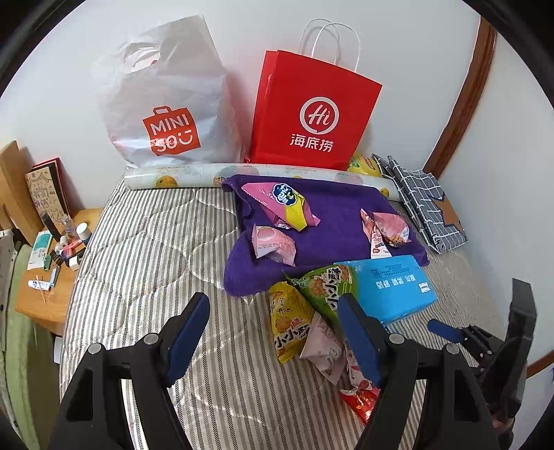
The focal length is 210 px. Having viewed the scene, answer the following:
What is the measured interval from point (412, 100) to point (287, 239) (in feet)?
1.974

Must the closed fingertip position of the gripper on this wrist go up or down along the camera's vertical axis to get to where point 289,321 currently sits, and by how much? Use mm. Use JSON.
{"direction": "down", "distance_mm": 47}

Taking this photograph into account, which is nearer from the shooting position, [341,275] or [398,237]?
[341,275]

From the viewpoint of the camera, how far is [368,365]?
0.068 metres

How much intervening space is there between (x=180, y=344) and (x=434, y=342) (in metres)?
0.359

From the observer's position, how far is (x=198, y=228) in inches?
12.16

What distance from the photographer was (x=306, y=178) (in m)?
0.405

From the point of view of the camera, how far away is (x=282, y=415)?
15.9 cm

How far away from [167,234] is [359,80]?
0.450 m

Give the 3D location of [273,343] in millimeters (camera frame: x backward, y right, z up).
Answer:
(-215, -1, -113)

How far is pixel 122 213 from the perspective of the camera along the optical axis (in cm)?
29.5

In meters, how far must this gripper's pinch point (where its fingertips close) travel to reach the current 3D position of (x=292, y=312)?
0.084

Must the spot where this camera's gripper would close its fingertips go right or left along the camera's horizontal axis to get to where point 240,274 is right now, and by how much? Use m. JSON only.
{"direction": "left", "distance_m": 0.037}

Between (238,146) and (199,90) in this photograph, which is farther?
(238,146)

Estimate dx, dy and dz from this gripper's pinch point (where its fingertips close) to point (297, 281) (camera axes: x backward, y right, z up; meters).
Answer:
(-0.085, 0.025, -0.008)

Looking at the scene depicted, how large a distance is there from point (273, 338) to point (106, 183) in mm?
606

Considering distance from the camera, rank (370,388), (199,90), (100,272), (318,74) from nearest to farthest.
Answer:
1. (370,388)
2. (100,272)
3. (199,90)
4. (318,74)

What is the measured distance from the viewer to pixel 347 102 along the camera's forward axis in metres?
0.347

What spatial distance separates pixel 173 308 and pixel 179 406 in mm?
112

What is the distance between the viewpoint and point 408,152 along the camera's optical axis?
1.953ft

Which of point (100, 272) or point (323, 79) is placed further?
point (323, 79)

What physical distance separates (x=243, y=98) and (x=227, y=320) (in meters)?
0.446

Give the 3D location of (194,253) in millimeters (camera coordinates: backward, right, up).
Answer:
(-278, -108, -18)

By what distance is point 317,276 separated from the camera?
0.714 ft

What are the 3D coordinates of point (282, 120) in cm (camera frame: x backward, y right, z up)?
(-36.9, 1.7, 23.5)

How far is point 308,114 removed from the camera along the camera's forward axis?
1.197ft

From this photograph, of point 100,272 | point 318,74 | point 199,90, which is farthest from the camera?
point 318,74
